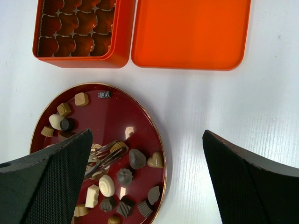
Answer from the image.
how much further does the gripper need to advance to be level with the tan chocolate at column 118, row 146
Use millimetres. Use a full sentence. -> Measured along the approach axis, the fingertips are short of the tan chocolate at column 118, row 146 by 81 mm.
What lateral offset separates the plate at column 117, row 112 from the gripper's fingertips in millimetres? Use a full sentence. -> For the fingers to line up with the plate at column 117, row 112, the hand should shift 60 mm left.
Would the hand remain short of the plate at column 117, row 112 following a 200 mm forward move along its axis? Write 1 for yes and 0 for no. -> 0
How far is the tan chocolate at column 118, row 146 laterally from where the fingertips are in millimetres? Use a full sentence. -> Measured sideways from the fingers, the position of the tan chocolate at column 118, row 146 is 54 mm left.
